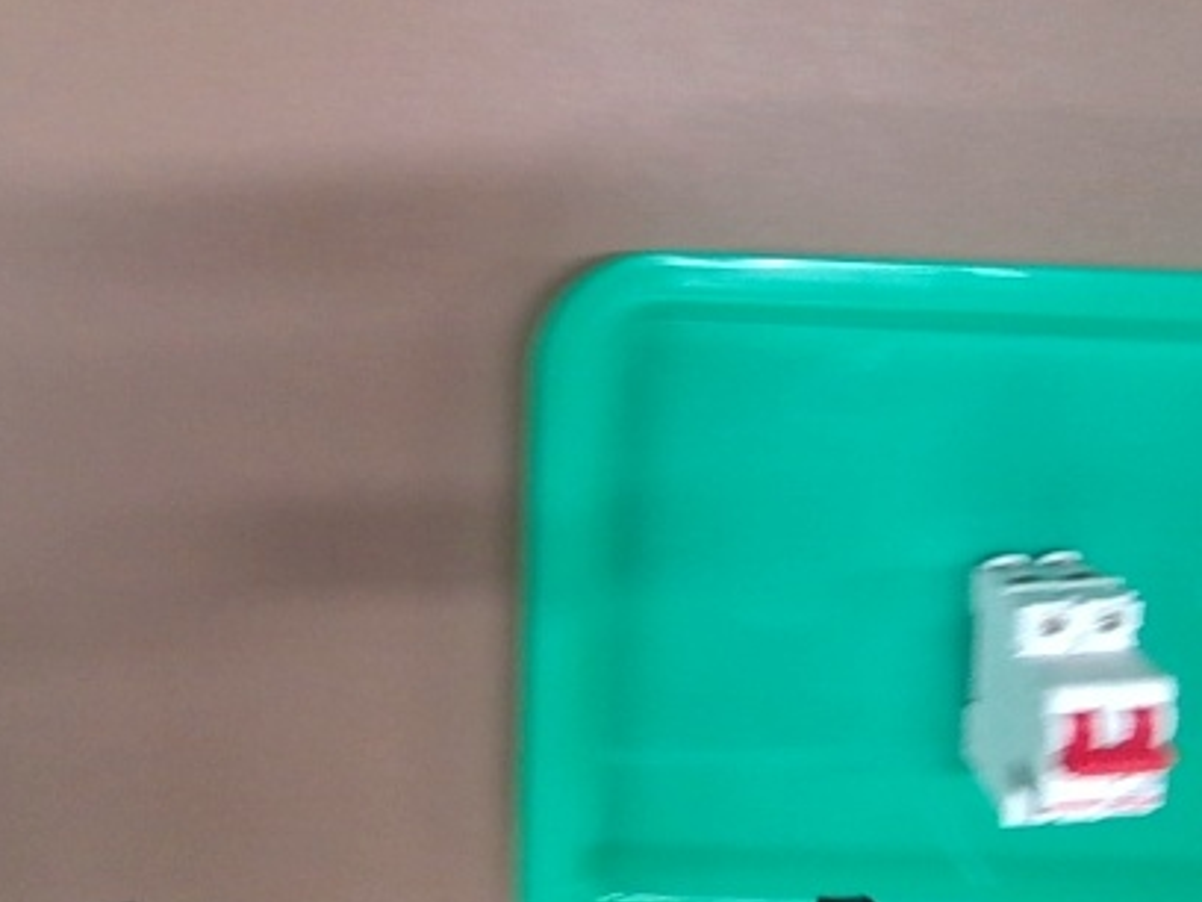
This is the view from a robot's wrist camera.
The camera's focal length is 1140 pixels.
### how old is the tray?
I can't tell the tray's age from a photo.

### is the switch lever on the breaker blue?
No, the lever on the breaker is red.

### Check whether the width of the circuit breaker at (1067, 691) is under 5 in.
yes

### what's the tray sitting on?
a plain brownish surface

